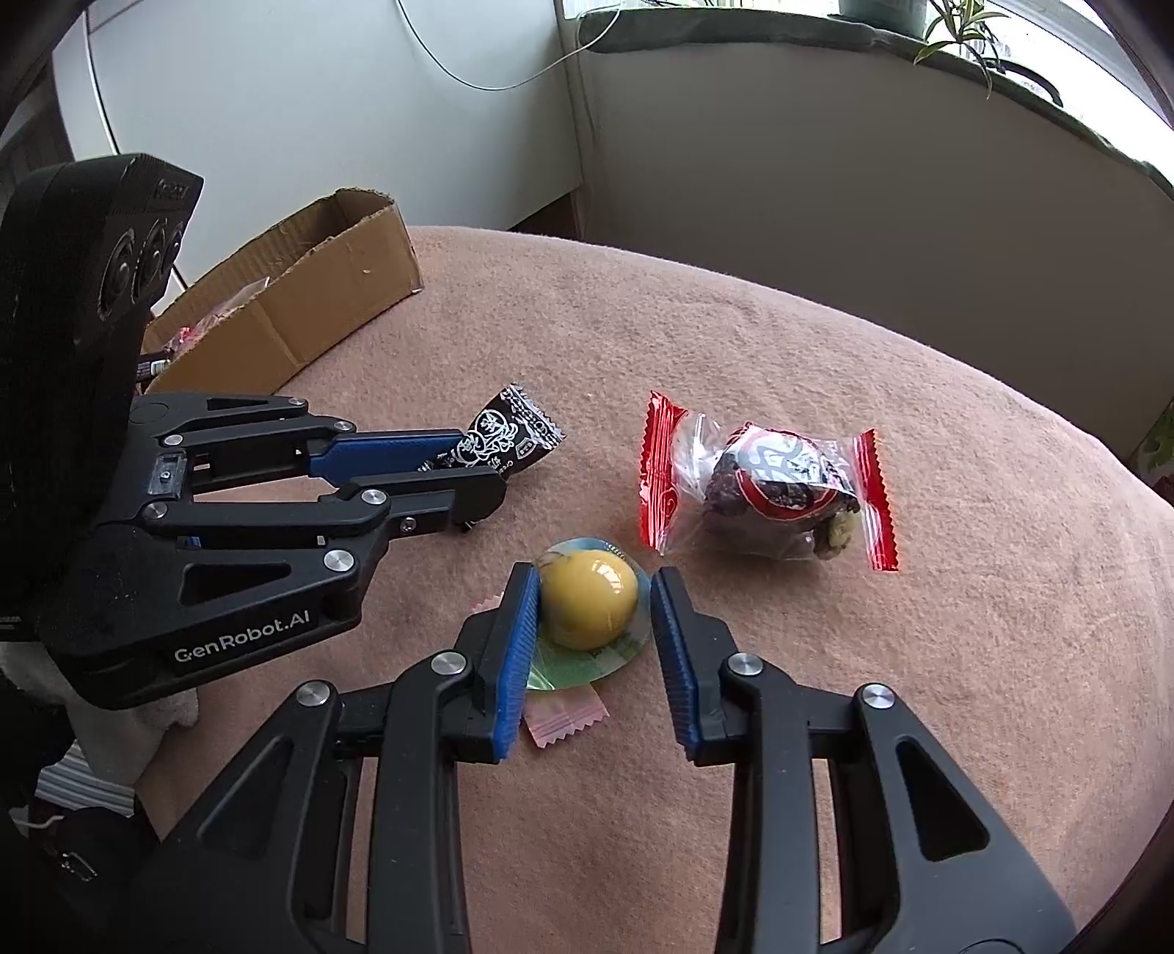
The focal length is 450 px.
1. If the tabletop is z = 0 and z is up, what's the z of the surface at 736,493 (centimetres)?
2.6
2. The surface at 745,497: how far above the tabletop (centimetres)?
2.6
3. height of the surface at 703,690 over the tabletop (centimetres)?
4.9
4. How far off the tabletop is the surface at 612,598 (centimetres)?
1.6
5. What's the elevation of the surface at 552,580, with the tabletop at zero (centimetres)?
1.7
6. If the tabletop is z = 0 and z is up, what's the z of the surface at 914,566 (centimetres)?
0.0
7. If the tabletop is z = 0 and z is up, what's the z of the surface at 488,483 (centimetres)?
1.9
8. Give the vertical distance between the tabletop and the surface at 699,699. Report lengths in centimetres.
4.9
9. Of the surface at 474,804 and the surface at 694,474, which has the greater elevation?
surface at 694,474
